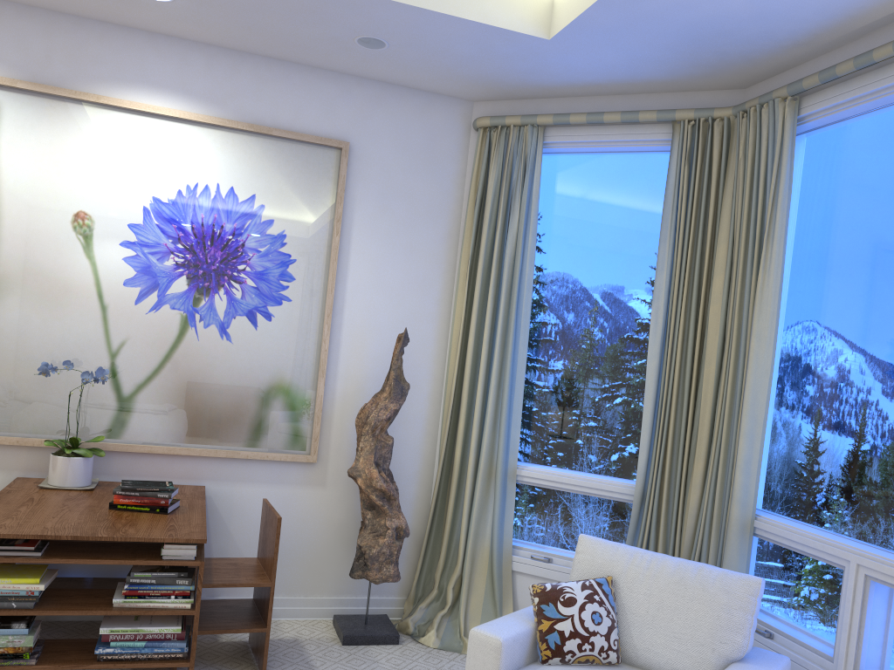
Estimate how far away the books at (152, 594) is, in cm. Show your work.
Edge pixels: (114, 593), (193, 601)
Physical size ≈ 26.9 cm
Apparent size = √((193 − 114)² + (601 − 593)²) = 79 px
Focal length ≈ 770 px
Distance from the camera = focal length × physical size ÷ apparent size = 770 × 26.9 ÷ 79 = 262.2 cm
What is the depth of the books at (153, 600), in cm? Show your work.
Edge pixels: (112, 597), (193, 602)
Physical size ≈ 27.4 cm
Apparent size = √((193 − 112)² + (602 − 597)²) = 81 px
Distance from the camera = focal length × physical size ÷ apparent size = 770 × 27.4 ÷ 81 = 260.5 cm
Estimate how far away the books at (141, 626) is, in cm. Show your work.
Edge pixels: (101, 624), (182, 624)
Physical size ≈ 27.6 cm
Apparent size = 182 − 101 = 81 px
Distance from the camera = focal length × physical size ÷ apparent size = 770 × 27.6 ÷ 81 = 262.4 cm
